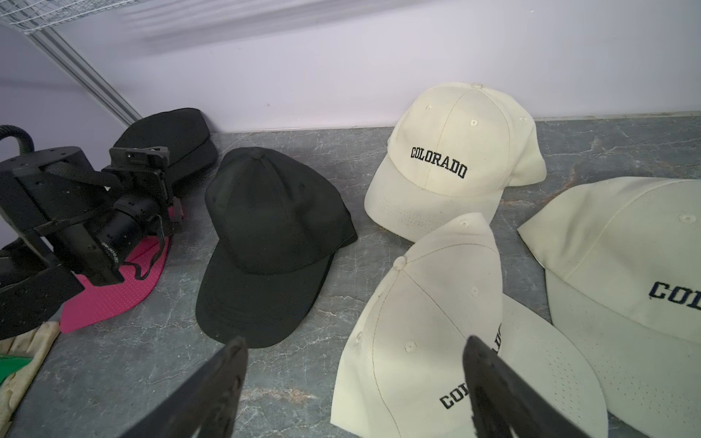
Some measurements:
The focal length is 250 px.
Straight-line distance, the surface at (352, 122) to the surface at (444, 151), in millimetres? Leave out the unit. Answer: 231
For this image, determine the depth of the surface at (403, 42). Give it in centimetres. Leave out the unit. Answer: 36.3
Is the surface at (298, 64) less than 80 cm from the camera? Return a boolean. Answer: True
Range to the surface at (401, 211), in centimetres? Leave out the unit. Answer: 33.6
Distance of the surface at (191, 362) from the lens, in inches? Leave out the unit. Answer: 12.2
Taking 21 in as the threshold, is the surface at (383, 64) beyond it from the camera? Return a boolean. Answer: False
